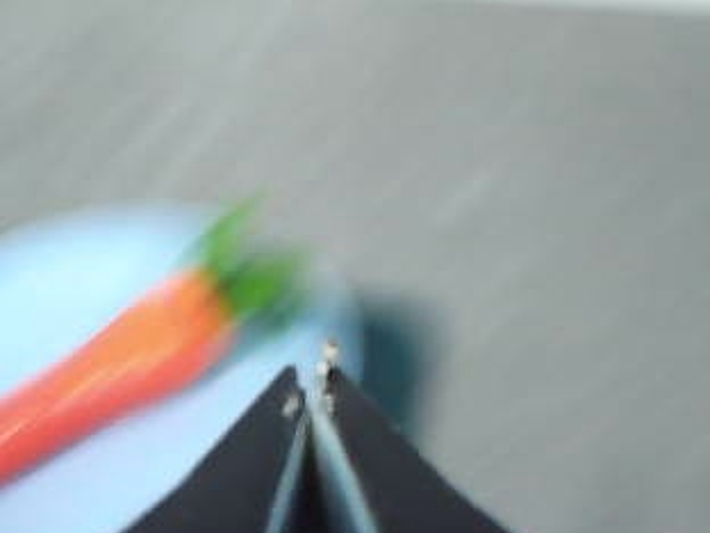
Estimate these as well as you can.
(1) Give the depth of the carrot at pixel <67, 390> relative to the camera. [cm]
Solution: about 39.0 centimetres
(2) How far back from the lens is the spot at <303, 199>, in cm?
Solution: about 54.5 centimetres
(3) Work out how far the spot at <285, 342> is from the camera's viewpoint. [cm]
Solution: about 44.3 centimetres
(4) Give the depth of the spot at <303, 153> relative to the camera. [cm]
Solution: about 57.8 centimetres
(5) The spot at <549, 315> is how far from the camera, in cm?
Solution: about 47.6 centimetres
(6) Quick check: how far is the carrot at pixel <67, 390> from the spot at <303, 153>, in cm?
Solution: about 23.3 centimetres
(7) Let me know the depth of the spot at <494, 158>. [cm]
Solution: about 57.4 centimetres
